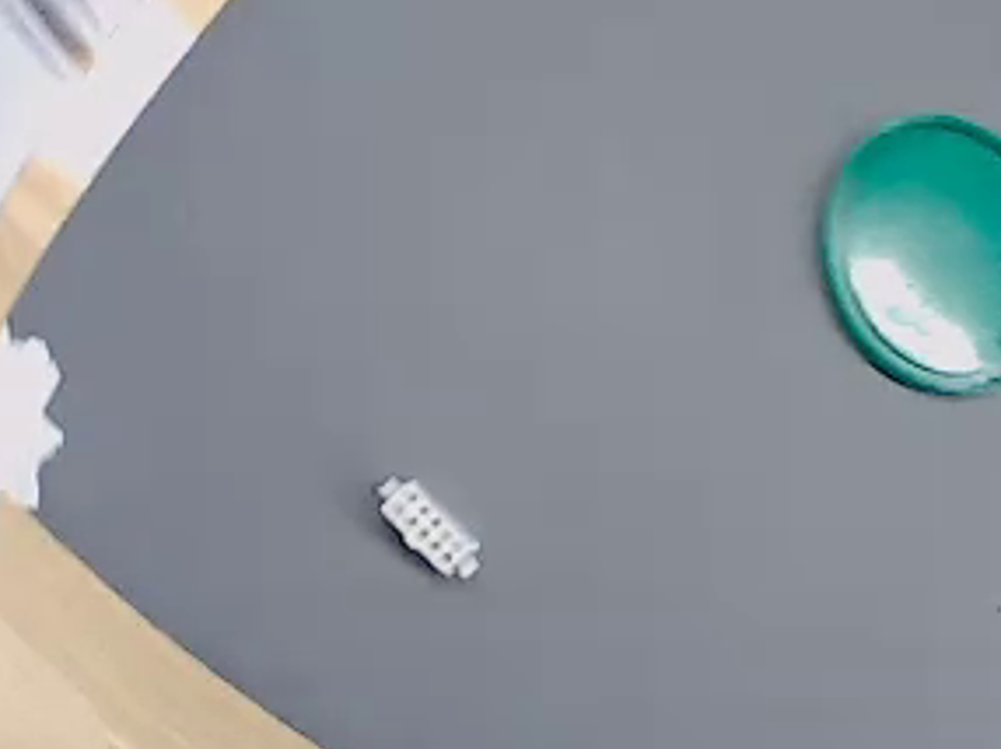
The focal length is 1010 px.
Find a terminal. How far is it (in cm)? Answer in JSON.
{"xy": [428, 523], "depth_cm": 23.8}
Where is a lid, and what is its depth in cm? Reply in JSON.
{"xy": [946, 253], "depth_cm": 27.6}
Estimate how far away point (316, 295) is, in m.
0.271
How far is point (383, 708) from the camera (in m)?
0.241
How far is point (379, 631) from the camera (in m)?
0.247
